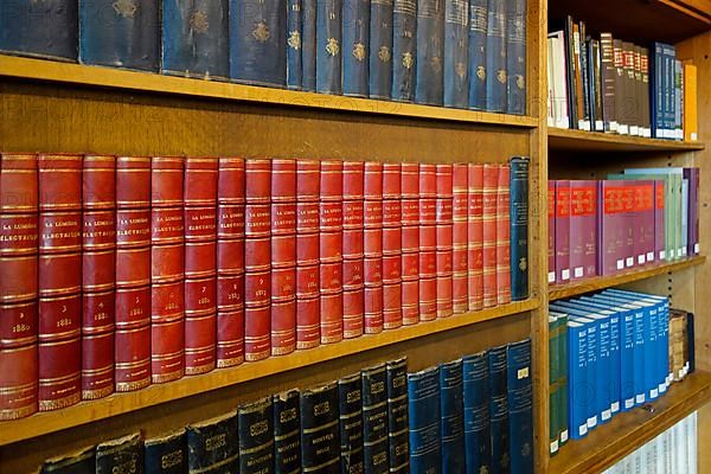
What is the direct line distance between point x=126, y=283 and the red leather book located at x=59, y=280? Roughly 81 mm
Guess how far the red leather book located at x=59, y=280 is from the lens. Roughly 989 mm
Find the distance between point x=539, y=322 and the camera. Roughly 1454 mm
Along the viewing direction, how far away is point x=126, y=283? Roughly 1027 mm
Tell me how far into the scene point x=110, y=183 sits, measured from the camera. Roughly 1015 mm
